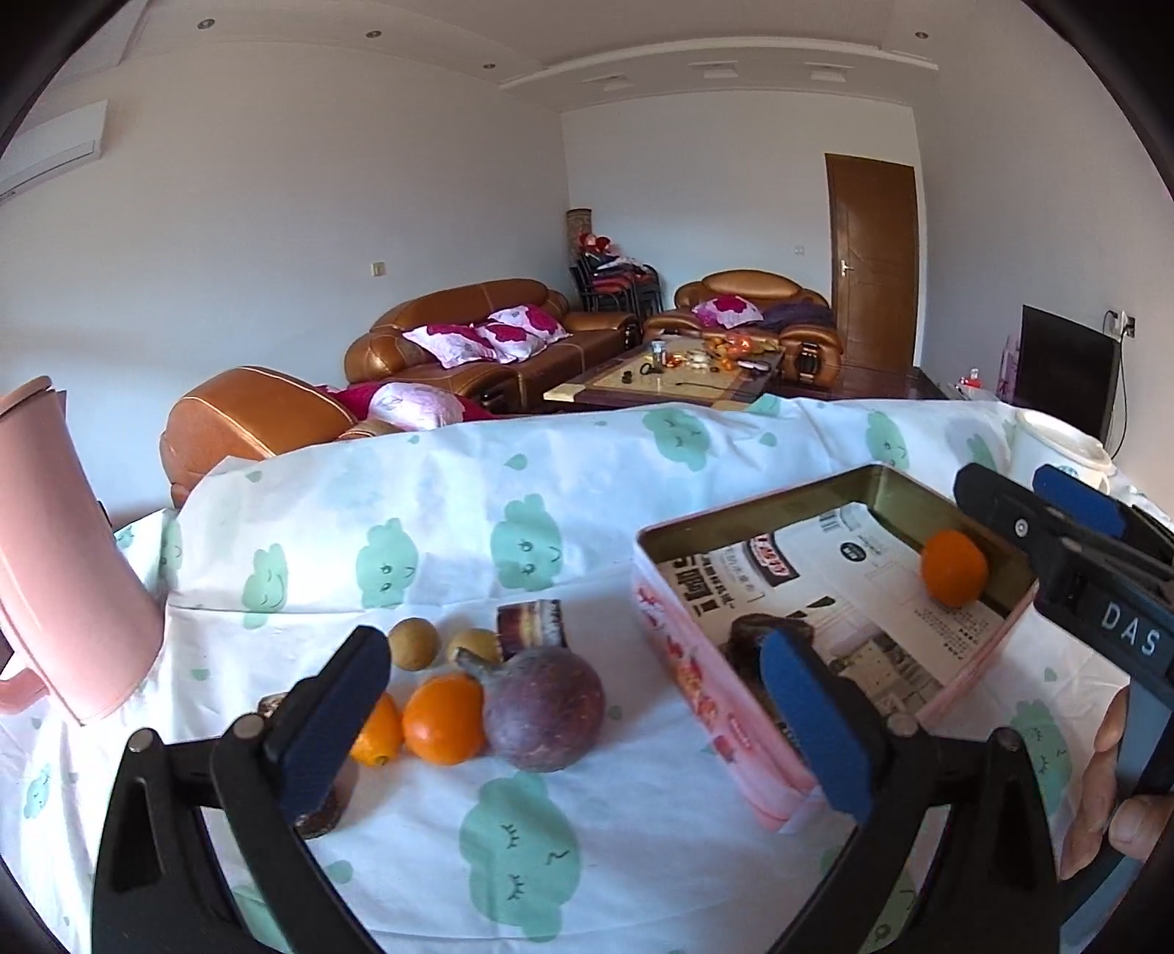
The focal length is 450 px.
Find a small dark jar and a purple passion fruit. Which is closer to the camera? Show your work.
Small dark jar: pixel (529, 624), depth ≈ 19.1 cm
Purple passion fruit: pixel (543, 708), depth ≈ 14.0 cm
Compare the depths: 14.0 < 19.1
Answer: purple passion fruit
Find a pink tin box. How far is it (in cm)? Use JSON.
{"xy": [690, 660], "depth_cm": 16.7}
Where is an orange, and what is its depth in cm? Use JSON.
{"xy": [954, 567], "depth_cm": 17.5}
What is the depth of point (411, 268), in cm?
255.0
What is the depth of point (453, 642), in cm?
19.9
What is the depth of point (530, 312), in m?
2.95
